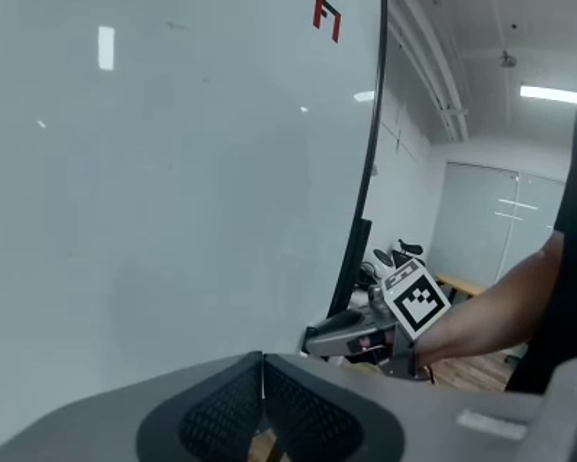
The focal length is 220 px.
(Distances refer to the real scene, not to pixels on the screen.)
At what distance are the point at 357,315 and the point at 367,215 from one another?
1.99m

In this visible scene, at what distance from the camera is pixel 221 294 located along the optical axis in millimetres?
204

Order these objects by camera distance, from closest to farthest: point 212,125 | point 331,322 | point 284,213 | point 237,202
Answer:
point 212,125 → point 237,202 → point 284,213 → point 331,322

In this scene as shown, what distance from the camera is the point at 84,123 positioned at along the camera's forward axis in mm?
100

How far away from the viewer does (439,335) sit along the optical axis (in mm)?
244

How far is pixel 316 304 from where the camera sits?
32.9 centimetres

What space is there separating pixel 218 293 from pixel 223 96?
7.14 inches

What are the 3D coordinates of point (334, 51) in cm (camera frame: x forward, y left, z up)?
(24.1, -6.5, 23.0)

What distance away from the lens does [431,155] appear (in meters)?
3.14

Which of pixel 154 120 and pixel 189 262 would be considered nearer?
pixel 154 120

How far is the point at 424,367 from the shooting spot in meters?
0.26

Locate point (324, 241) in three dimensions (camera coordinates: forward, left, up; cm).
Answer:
(30.2, -4.9, -1.4)

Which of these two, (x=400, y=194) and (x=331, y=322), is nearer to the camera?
(x=331, y=322)

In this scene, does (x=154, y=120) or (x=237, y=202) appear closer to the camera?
(x=154, y=120)

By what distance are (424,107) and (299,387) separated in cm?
385.3

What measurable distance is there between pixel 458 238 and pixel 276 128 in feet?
11.92

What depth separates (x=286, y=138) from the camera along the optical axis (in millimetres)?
220

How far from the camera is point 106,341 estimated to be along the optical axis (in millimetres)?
131

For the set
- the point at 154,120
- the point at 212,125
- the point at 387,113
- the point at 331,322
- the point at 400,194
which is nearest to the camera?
the point at 154,120

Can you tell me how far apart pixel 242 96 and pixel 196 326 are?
22.2 cm

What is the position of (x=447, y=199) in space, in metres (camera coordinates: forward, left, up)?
(3.000, -2.385, 0.498)

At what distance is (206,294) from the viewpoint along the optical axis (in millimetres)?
193

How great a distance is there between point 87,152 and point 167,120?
61 mm
